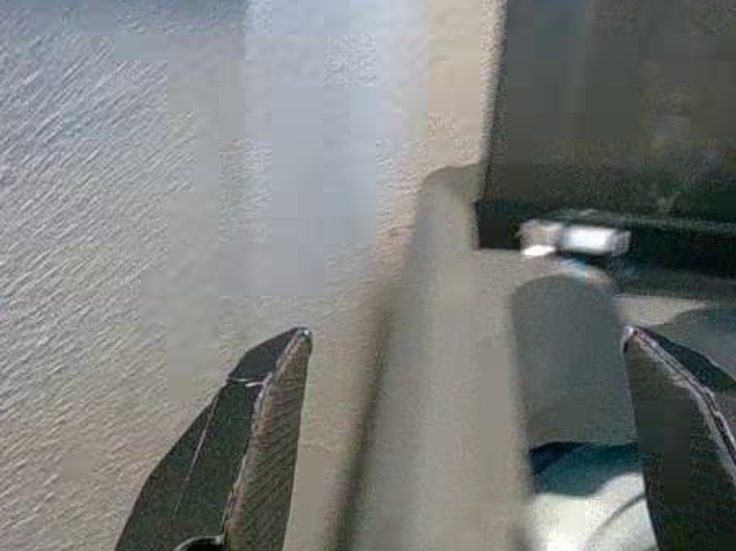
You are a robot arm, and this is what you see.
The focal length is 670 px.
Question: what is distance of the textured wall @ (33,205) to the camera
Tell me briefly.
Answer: Relative to the camera, the textured wall @ (33,205) sits at a depth of 9.2 in.

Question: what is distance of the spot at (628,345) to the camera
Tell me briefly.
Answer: Relative to the camera, the spot at (628,345) sits at a depth of 4.3 in.

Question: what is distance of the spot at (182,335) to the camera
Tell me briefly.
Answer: Relative to the camera, the spot at (182,335) sits at a depth of 15.3 in.

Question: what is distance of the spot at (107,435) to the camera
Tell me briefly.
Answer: Relative to the camera, the spot at (107,435) sits at a depth of 11.9 in.

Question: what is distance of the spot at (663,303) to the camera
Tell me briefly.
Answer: Relative to the camera, the spot at (663,303) sits at a depth of 11.6 in.

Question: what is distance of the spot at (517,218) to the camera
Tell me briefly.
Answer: Relative to the camera, the spot at (517,218) sits at a depth of 12.0 in.

